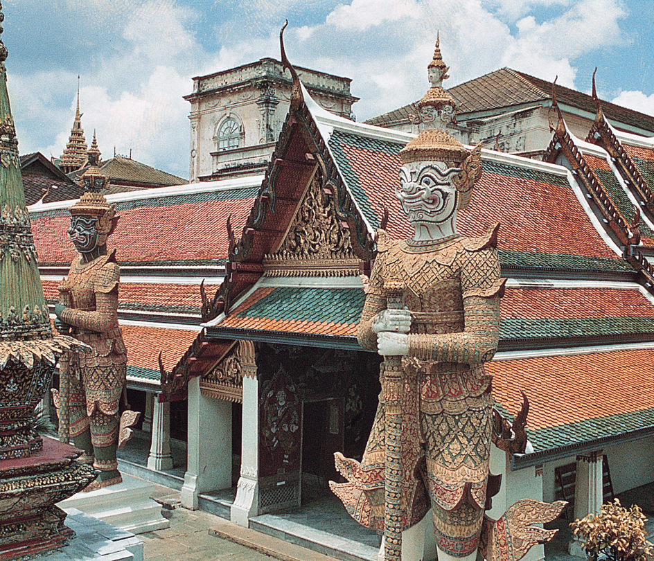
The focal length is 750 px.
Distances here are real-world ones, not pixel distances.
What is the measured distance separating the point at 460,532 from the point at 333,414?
20.5ft

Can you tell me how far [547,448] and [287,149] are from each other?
17.2 ft

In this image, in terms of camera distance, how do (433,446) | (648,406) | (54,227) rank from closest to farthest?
1. (433,446)
2. (648,406)
3. (54,227)

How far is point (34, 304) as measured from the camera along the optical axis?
227 inches

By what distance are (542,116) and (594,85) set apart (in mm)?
13946

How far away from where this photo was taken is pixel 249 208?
15.4 metres

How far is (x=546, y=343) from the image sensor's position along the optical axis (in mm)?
10062

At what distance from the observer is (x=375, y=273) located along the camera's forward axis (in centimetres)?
671

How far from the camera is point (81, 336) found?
969cm

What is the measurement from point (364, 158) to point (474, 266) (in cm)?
496

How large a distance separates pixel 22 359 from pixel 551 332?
710 cm

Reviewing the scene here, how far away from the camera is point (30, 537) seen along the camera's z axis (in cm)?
551

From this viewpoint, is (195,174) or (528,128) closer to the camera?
(528,128)

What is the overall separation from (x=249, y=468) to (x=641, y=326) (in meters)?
6.53

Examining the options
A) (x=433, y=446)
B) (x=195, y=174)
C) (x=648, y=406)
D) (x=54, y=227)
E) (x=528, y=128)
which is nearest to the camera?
(x=433, y=446)

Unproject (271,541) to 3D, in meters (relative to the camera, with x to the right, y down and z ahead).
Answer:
(-0.76, 3.58, 10.27)

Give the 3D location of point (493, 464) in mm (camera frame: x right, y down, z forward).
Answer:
(1813, 2001, 8148)

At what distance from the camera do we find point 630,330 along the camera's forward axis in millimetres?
11602

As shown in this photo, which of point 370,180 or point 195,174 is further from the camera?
point 195,174

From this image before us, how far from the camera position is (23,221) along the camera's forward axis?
19.3ft

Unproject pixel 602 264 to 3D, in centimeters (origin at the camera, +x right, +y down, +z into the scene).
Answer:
(465, -27, 1265)

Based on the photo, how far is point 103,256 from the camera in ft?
32.1

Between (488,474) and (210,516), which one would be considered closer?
(488,474)
